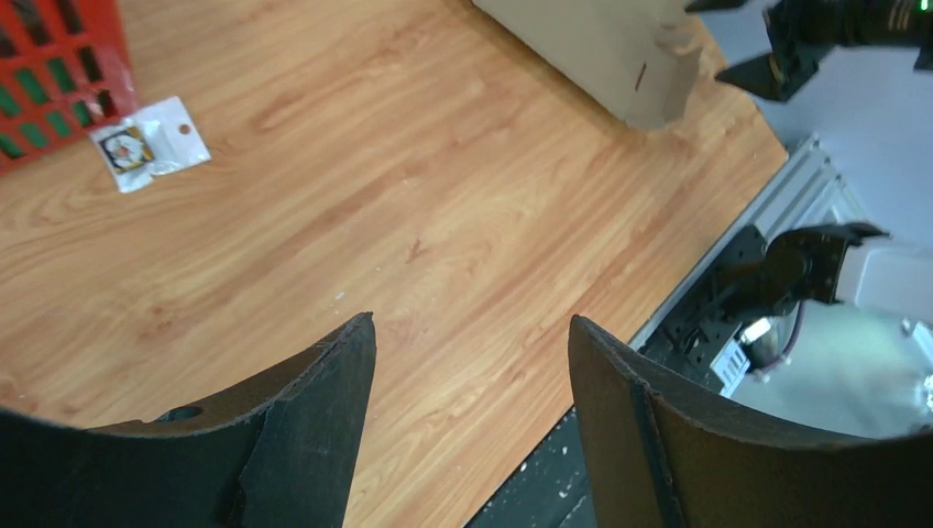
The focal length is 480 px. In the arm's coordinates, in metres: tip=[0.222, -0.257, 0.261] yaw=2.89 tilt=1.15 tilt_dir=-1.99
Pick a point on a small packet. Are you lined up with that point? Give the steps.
Small packet: pixel (150, 145)
Where the gripper would land if it went straight down: (357, 356)
Error right in the picture ≈ -0.159 m
Error up in the picture ≈ 0.145 m
Picture right, in the arm's axes = (cos(yaw), sin(yaw)) = (cos(2.89), sin(2.89)) = (-0.969, 0.249)
Picture up, in the arm's axes = (-sin(yaw), cos(yaw)) = (-0.249, -0.969)
Move = error right × picture right + error up × picture up = -0.159 × (-0.969, 0.249) + 0.145 × (-0.249, -0.969) = (0.118, -0.180) m
Goal = tip + move = (0.222, -0.257) + (0.118, -0.180) = (0.340, -0.437) m
Distance to move = √(0.118² + (-0.180)²) = 0.215 m
Lined up (within 0.02 m)? 0.215 ≥ 0.02, so no
